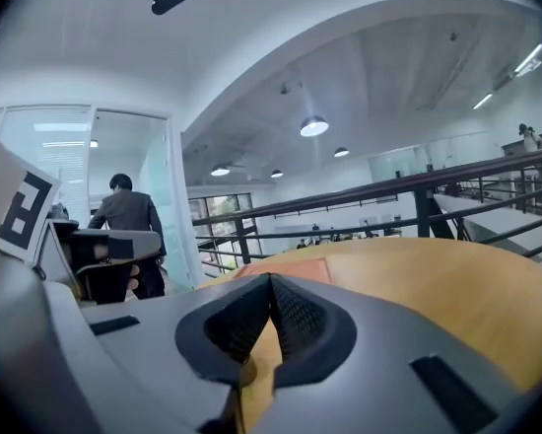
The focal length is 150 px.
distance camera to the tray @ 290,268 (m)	0.4
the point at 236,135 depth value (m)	4.0
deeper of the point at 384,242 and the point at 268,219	point at 268,219
